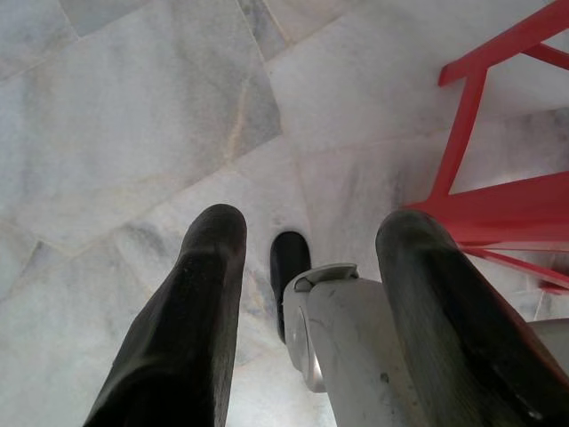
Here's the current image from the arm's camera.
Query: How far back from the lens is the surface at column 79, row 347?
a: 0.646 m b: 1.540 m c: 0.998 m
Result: a
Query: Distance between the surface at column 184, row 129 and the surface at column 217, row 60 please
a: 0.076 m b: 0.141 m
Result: b
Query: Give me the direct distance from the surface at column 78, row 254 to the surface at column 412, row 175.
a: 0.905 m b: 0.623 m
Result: b
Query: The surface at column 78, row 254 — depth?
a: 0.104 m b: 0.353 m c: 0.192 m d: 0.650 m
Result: d
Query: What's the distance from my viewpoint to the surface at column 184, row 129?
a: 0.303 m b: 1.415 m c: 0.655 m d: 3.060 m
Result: c
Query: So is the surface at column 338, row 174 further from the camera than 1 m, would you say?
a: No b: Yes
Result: a
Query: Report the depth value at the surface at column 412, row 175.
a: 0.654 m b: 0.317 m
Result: a
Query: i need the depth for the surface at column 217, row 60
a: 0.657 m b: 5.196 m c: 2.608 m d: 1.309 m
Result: a
